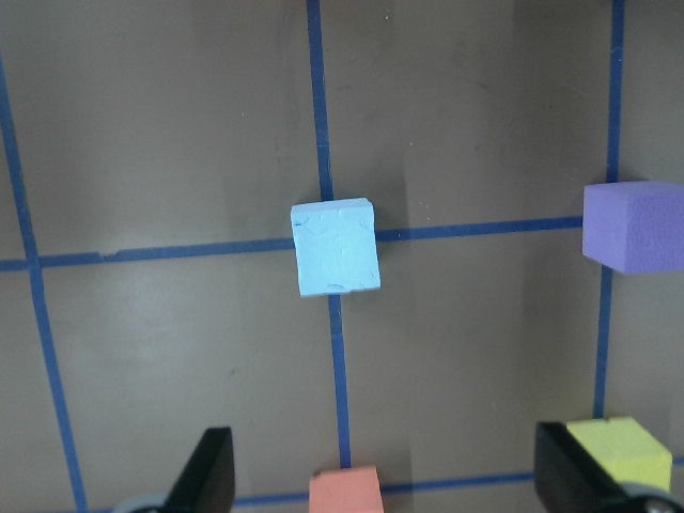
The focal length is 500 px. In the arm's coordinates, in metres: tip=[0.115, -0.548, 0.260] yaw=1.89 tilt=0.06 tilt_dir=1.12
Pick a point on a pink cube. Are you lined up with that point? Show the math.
Pink cube: pixel (350, 491)
Going straight down, the gripper lands at: (349, 293)
Error right in the image ≈ -0.002 m
Error up in the image ≈ -0.184 m
Image right, in the arm's axes = (cos(yaw), sin(yaw)) = (cos(1.89), sin(1.89)) = (-0.314, 0.949)
Image up, in the arm's axes = (-sin(yaw), cos(yaw)) = (-0.949, -0.314)
Move = error right × image right + error up × image up = -0.002 × (-0.314, 0.949) + (-0.184) × (-0.949, -0.314) = (0.175, 0.056) m
New position = tip + move = (0.115, -0.548) + (0.175, 0.056) = (0.290, -0.492) m
Distance to move = √(0.175² + 0.056²) = 0.184 m
Lined up (within 0.02 m)? 0.184 ≥ 0.02, so no
